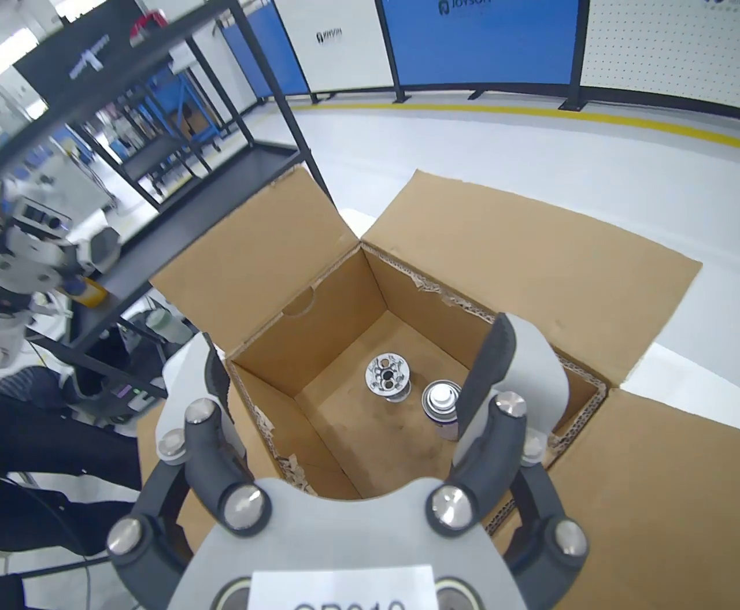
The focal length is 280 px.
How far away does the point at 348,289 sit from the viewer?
0.412 m

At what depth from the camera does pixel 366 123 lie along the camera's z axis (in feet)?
7.708

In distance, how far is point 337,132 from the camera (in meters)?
2.428

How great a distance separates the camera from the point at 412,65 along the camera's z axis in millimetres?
2102

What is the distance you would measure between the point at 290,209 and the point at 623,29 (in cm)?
222.3

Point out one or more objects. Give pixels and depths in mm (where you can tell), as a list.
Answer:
- spool [385, 375]: 373 mm
- can [440, 404]

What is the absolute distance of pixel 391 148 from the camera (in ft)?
6.464

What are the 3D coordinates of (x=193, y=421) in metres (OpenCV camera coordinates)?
(-0.046, 0.032, 0.074)

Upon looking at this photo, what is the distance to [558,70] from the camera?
5.142ft

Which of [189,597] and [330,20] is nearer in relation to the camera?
[189,597]

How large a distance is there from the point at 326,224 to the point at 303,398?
0.883ft

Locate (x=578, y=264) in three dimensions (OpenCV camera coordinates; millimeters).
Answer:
(186, -33, 238)

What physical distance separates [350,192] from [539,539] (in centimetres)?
192.6

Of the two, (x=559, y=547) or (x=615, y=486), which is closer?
(x=559, y=547)

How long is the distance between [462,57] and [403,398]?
243.9 centimetres

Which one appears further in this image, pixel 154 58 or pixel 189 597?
pixel 154 58

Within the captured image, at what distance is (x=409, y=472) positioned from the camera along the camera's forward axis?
337 millimetres

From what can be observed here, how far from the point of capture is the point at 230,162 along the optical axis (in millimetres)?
885
